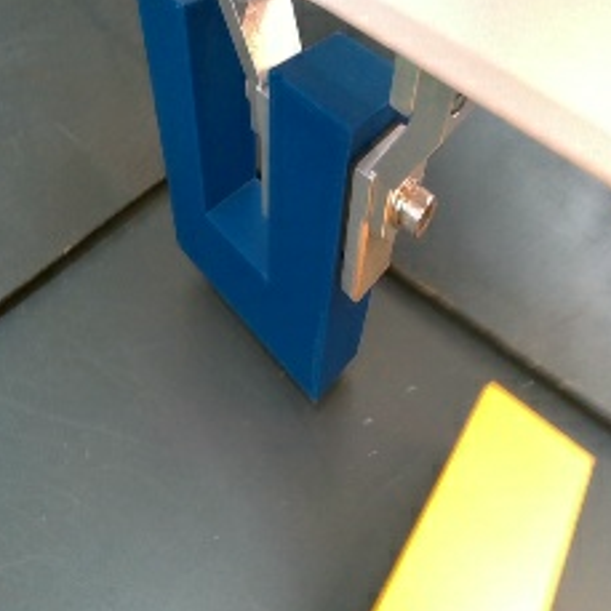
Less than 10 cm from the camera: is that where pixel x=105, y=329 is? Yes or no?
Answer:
No
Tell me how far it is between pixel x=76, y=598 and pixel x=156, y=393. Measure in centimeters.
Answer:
6.8 cm
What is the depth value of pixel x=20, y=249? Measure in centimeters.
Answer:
21.2 cm
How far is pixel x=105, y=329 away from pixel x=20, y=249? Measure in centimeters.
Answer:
5.6 cm
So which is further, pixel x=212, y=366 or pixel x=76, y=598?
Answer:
Pixel x=212, y=366
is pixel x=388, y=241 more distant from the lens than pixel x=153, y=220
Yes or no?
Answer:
No
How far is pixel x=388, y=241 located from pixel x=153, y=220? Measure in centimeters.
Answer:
16.6 cm
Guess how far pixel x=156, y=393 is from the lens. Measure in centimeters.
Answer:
19.0 cm
